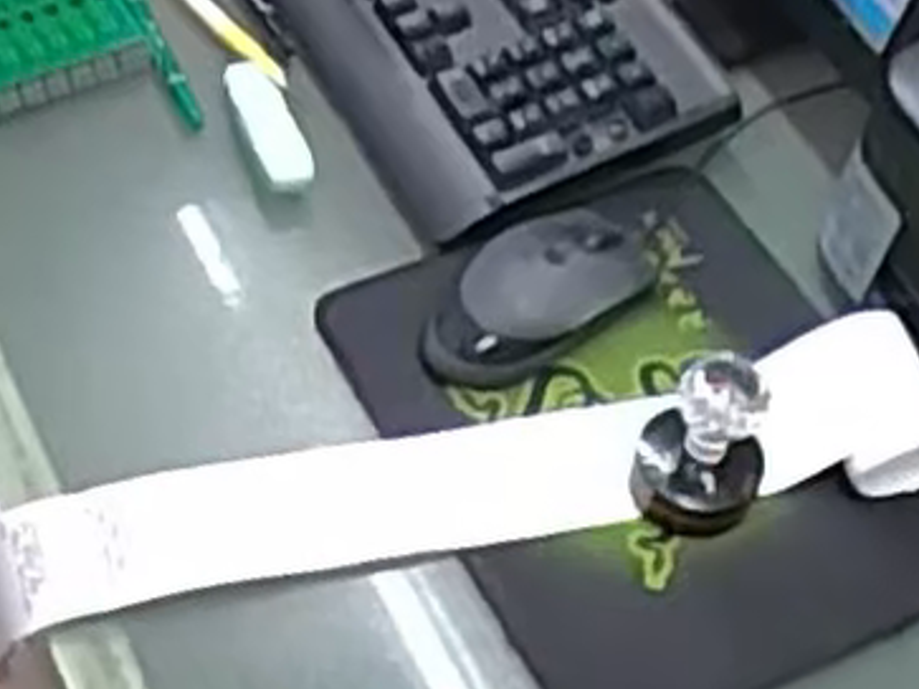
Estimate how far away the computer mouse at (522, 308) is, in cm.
77.0
